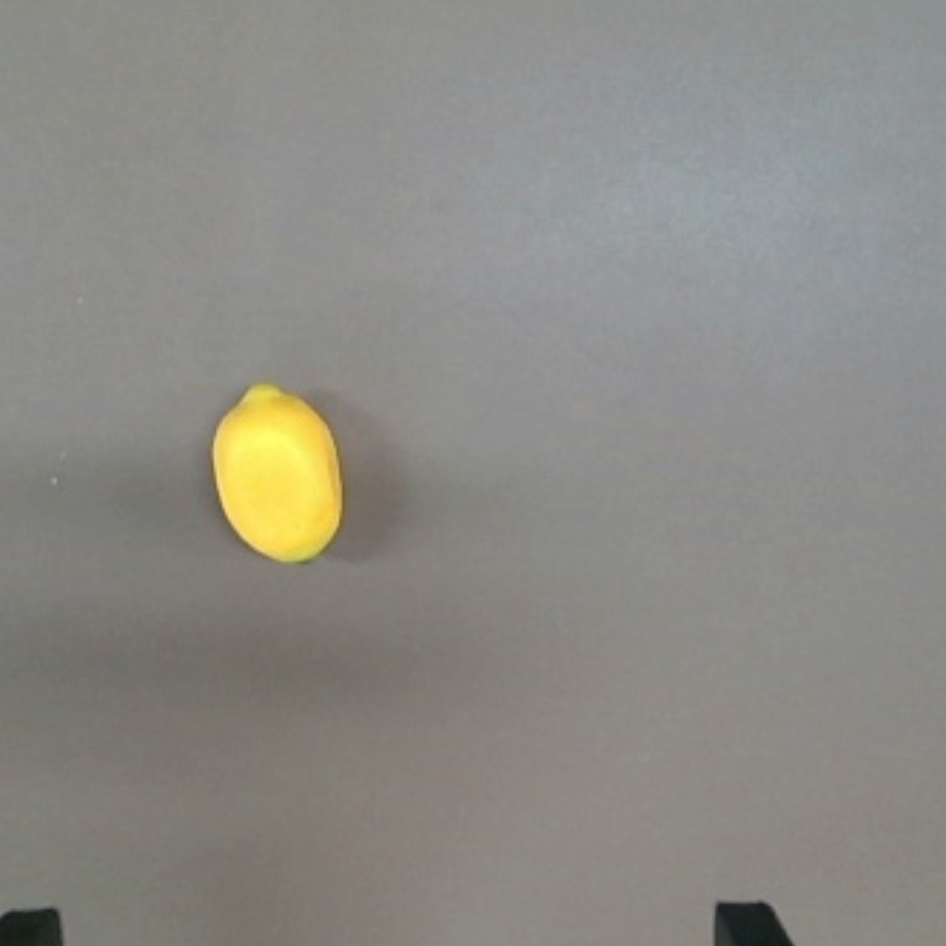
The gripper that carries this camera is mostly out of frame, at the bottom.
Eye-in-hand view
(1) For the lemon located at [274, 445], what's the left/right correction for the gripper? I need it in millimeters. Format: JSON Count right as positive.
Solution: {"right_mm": -77}
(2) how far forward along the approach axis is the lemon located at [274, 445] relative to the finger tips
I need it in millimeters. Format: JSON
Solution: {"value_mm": 384}
